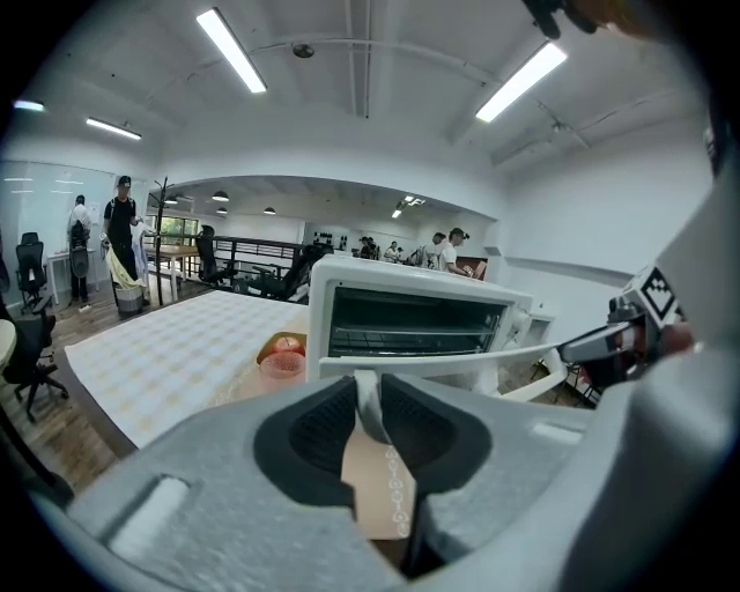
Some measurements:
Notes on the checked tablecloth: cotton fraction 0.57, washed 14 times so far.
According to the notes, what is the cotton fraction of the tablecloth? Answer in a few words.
0.57

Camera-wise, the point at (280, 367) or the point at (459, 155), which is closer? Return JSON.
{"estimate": "point at (280, 367)"}

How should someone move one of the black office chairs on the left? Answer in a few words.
Roll it gently by its backrest.

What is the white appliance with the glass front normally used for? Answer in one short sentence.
It is normally used for baking, toasting or heating food.

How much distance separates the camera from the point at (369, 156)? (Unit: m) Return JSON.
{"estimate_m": 2.40}

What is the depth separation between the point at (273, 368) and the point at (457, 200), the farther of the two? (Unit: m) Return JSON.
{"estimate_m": 2.36}

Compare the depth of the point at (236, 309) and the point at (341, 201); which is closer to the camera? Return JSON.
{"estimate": "point at (236, 309)"}

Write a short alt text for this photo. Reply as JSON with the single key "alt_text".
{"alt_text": "Fisheye view from a gripper facing a white countertop oven on a table, with people in a bright open room behind it"}

